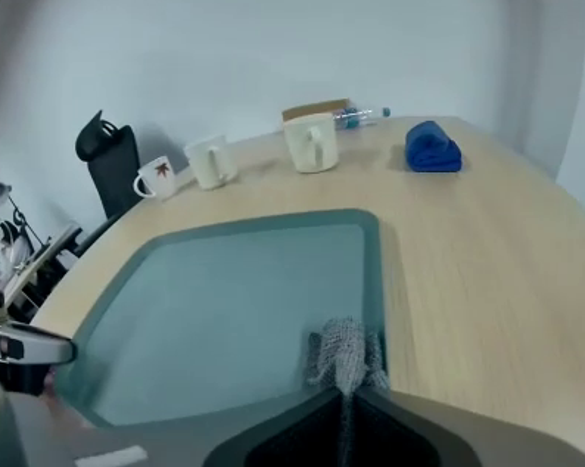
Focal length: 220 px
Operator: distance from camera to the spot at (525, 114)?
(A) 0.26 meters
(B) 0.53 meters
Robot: B
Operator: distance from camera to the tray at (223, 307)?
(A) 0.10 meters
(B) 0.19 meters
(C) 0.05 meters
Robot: B
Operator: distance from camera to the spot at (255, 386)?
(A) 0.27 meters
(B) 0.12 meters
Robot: B
